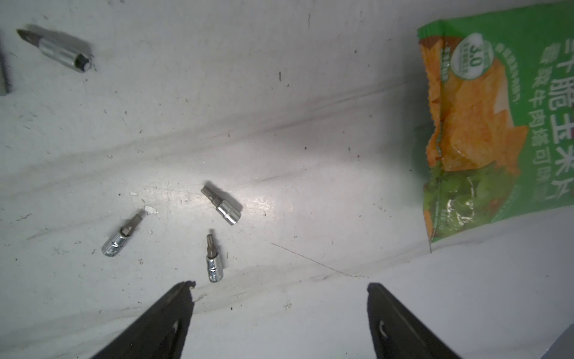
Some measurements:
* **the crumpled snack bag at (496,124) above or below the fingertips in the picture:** above
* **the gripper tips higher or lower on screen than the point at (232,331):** higher
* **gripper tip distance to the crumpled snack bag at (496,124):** 151 mm
